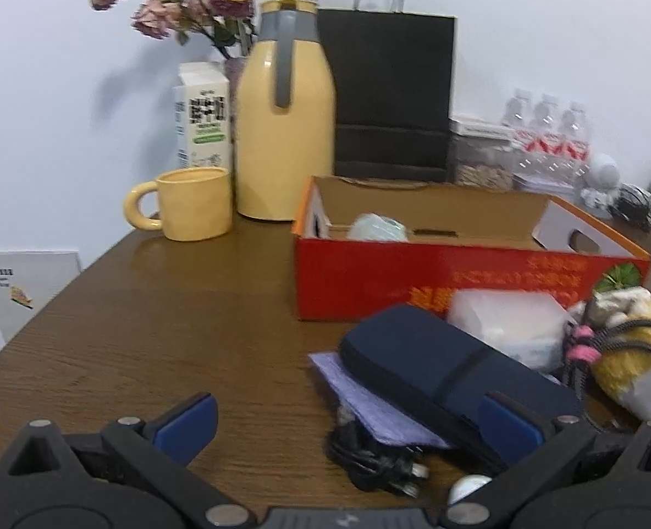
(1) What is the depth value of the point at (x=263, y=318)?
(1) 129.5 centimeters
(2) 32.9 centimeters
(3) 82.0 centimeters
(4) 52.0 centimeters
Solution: (2) 32.9 centimeters
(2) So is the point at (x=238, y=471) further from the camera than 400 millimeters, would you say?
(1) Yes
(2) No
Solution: (2) No
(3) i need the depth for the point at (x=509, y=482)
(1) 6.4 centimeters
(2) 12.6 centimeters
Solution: (1) 6.4 centimeters
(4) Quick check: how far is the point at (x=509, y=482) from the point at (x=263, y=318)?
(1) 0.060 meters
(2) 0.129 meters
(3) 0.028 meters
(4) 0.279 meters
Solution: (4) 0.279 meters
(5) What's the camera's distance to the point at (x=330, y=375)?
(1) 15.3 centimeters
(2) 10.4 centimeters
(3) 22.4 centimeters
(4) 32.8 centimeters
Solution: (3) 22.4 centimeters
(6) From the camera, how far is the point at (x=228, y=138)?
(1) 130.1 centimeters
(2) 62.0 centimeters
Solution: (2) 62.0 centimeters
